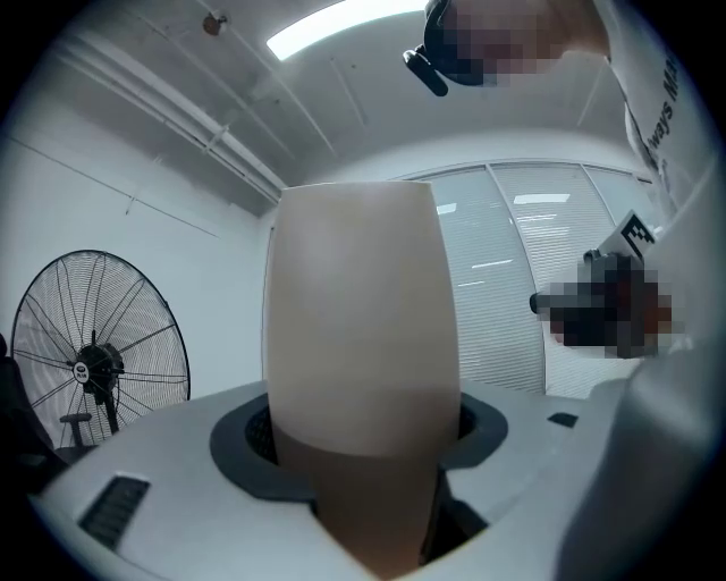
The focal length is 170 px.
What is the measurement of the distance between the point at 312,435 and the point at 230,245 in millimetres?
2156

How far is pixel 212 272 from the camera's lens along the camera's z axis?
134.8cm

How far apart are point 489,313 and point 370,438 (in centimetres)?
117.7

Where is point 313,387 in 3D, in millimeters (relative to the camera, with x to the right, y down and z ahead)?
(-21, 42, 65)

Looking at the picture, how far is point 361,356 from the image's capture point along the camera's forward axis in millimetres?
66

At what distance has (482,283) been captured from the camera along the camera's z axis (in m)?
0.985

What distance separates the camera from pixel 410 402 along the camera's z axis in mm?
65

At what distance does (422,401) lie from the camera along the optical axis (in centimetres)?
6.5

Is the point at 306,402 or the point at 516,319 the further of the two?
the point at 516,319

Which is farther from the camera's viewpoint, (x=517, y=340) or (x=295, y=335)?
(x=517, y=340)

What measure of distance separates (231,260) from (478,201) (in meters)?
2.380

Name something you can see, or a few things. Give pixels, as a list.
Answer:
- folder (361, 339)

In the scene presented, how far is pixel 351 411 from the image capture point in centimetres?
6.4

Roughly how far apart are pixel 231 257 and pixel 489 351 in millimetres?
2423

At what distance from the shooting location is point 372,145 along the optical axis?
63.16 inches

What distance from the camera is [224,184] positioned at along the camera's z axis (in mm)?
1532

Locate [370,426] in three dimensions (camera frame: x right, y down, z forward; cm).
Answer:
(0.3, 6.0, 6.3)

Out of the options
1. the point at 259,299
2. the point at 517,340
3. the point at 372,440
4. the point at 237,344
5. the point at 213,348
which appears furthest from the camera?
the point at 259,299
